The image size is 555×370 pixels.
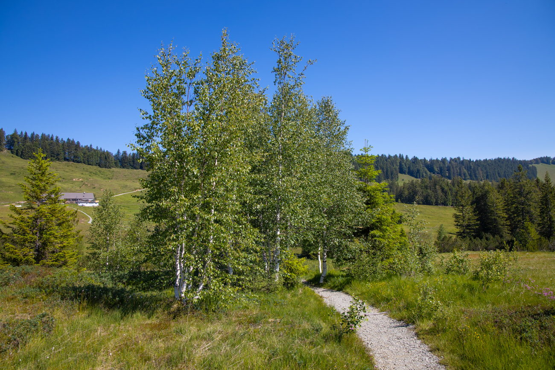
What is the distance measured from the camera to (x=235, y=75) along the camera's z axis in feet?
37.7

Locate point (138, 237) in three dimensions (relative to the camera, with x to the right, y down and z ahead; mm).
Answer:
(-21023, 7879, 37156)

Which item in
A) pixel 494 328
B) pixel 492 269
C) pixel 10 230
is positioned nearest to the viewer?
pixel 494 328

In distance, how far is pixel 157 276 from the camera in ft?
53.2

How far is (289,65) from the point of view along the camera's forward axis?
631 inches

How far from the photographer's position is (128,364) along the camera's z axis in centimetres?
523

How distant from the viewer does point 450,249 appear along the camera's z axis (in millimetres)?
51531

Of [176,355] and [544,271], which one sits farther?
[544,271]

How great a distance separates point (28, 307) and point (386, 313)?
13558 mm

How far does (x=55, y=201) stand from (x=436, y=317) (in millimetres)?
37976

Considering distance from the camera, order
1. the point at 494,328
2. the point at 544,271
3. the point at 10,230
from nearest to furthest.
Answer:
the point at 494,328
the point at 544,271
the point at 10,230

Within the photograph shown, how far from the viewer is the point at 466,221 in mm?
65312

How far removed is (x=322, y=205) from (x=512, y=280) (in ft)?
31.9

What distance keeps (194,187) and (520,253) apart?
50565mm

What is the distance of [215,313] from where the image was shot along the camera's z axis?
30.3 ft

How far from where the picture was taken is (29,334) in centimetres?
614

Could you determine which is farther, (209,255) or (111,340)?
(209,255)

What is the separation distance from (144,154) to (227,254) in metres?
4.96

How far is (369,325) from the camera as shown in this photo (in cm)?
886

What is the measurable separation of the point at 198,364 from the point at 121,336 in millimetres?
2751

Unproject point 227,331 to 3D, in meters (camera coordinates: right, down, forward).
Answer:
(-1.49, 4.37, 7.34)

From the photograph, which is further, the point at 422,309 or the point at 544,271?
the point at 544,271

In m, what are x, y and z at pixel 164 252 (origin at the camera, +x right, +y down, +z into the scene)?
(-4.13, 2.46, 8.95)
